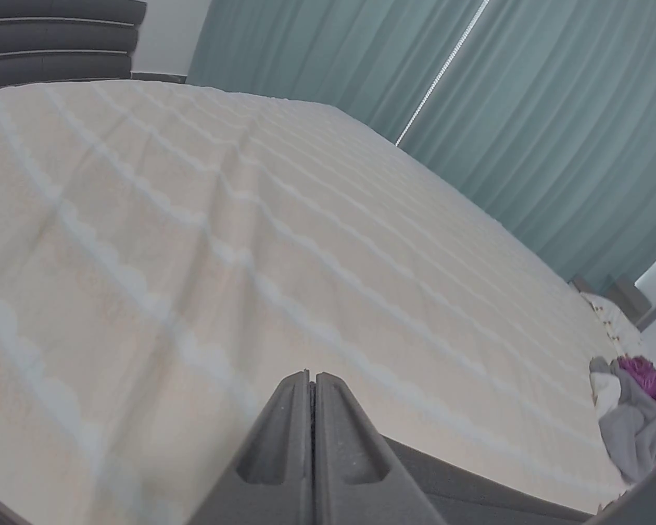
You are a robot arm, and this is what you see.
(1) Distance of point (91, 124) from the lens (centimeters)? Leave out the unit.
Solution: 22.4
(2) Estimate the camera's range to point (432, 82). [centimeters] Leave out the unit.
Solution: 119.5
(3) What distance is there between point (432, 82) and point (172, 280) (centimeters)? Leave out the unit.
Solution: 155.2
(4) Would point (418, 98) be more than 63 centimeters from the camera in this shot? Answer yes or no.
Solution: Yes
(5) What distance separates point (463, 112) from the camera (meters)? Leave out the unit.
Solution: 1.195
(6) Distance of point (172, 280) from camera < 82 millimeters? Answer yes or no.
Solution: No
